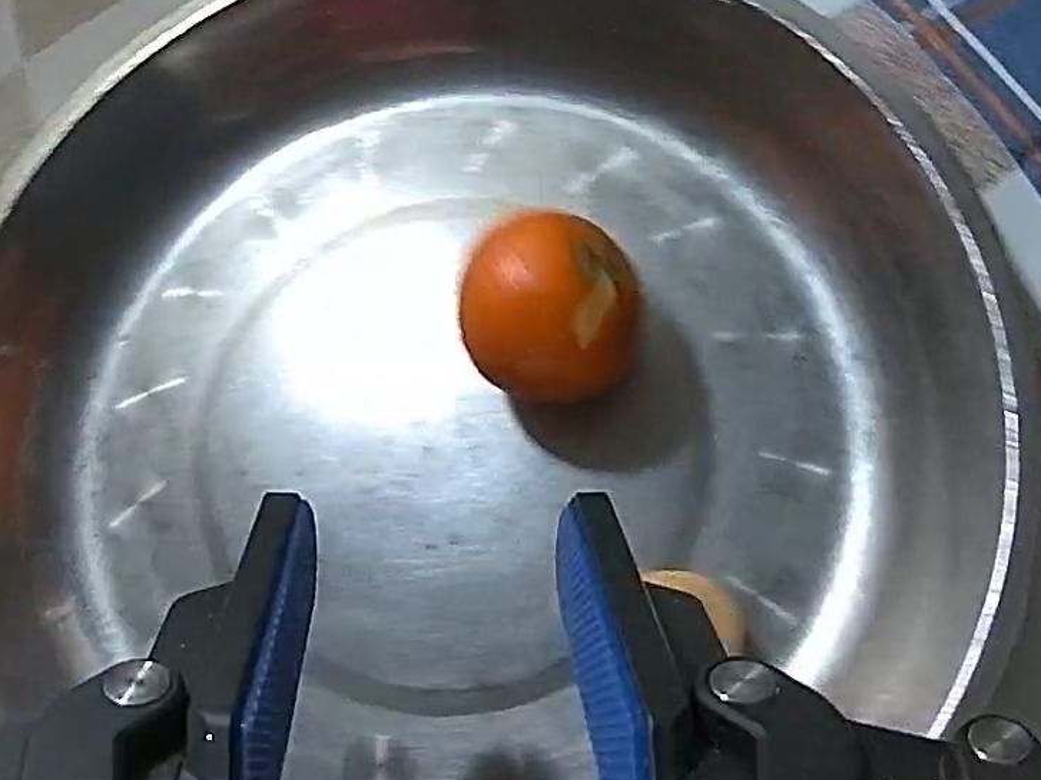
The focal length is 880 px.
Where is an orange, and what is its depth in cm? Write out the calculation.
Location: (547, 301)
Edge pixels: (549, 211), (549, 401)
Apparent size = 401 - 211 = 190 px
True size: about 3.7 cm
Depth = focal length * true size / apparent size = 880 * 3.7 / 190 = 17.1 cm
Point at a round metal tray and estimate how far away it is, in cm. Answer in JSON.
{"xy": [214, 288], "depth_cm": 21.0}
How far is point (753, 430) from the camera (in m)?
0.170
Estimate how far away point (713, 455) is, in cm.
17.1
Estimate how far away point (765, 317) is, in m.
0.178
